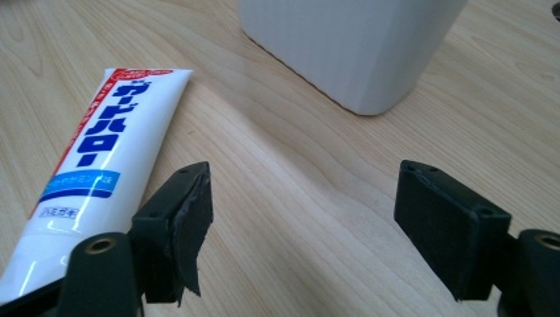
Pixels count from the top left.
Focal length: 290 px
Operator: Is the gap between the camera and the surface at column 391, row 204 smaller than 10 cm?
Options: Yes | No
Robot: No
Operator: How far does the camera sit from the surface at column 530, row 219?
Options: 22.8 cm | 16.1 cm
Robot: 16.1 cm
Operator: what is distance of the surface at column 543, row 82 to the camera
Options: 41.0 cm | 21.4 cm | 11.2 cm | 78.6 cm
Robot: 21.4 cm
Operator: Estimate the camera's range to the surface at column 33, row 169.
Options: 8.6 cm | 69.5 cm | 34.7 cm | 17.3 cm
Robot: 17.3 cm
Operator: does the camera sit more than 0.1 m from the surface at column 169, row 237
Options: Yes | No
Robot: No
